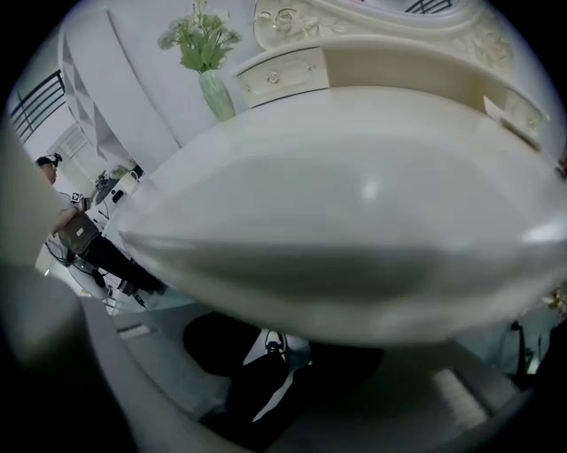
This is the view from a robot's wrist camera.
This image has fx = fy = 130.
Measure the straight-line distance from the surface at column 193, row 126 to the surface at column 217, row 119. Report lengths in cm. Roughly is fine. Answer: 37cm
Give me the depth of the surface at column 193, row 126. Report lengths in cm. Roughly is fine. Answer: 47cm
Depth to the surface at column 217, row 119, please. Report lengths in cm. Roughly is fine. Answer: 26cm
